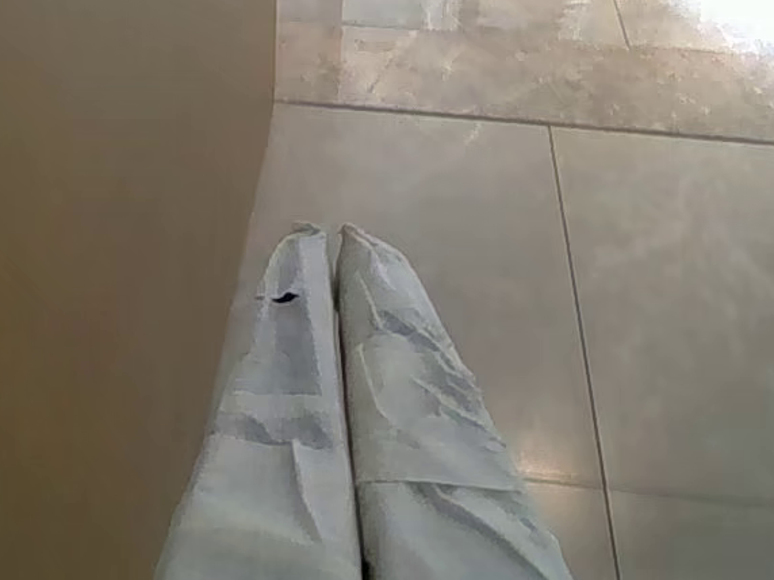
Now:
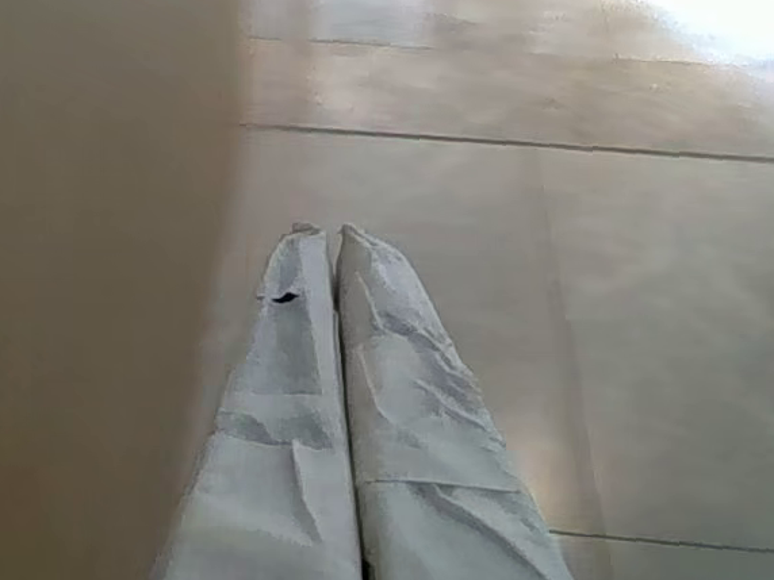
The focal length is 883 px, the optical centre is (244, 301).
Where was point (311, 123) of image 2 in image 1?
[340, 100]
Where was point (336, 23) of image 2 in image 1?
[365, 7]
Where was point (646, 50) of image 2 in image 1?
[666, 38]
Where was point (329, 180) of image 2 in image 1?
[355, 155]
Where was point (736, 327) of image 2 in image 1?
[747, 300]
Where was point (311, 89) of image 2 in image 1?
[340, 69]
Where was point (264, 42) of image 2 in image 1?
[294, 24]
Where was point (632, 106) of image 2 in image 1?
[652, 90]
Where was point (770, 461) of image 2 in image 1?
out of view
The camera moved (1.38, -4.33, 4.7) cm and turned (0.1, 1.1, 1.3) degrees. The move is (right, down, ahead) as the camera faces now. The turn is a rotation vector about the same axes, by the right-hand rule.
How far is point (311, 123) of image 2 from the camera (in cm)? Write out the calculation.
In image 1: (340, 100)
Lens distortion: small
Corrected for the turn = (340, 100) rotated by (-0.1, -1.1, -1.3) degrees = (318, 100)
Shift in y = 100 - 123 = -23 px
Pixels from centre = 100 - 301 = -201 px
Depth = (focal length · move down - pixels from centre · move ahead) / shift = (883 · (-4.33) - (-201) · 4.7) / (-23) = (-3823.39 - (-944.7)) / (-23) = -2878.69 / (-23) = 125.2 cm
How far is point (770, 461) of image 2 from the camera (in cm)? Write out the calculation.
In image 1: out of view, so can't triangulate
Depth by eye ≈ 87.0 cm
